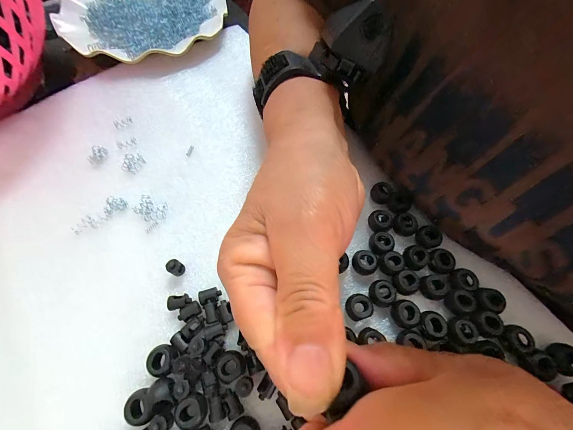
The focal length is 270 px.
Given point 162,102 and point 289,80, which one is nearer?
point 289,80

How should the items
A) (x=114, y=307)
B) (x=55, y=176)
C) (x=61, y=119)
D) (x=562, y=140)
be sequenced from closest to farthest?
(x=562, y=140) → (x=114, y=307) → (x=55, y=176) → (x=61, y=119)

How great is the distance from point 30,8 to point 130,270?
0.829ft

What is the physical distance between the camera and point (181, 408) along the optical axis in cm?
15.1

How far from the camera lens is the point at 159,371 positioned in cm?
16.0

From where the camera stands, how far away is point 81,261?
0.201m

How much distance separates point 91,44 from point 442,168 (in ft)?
1.187

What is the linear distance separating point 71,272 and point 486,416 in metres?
0.250

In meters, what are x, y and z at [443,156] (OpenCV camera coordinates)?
(0.108, -0.040, 0.184)

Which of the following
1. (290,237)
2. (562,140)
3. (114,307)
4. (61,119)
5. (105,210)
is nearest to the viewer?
(290,237)

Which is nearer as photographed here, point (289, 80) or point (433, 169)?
point (289, 80)

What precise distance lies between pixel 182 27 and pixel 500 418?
408mm

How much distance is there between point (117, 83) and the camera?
0.902 ft

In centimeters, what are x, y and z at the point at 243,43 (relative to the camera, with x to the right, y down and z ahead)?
(-5.1, -20.3, 31.5)

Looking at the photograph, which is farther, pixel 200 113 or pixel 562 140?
pixel 200 113

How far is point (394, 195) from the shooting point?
0.210 m

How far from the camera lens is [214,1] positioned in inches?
12.97

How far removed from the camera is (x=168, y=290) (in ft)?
0.628

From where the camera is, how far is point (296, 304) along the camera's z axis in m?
0.090

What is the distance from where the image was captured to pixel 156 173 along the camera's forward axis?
0.759ft

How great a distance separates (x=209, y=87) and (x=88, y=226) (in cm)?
17.5

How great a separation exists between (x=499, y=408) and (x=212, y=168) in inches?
8.86

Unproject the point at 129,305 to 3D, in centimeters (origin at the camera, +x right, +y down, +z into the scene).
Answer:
(-11.1, 6.4, 18.9)
